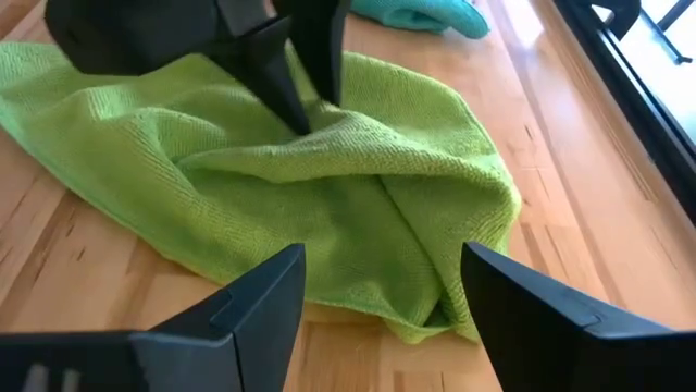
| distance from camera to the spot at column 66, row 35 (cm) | 11 |
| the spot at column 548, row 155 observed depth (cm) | 27 |
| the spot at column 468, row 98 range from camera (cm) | 29 |
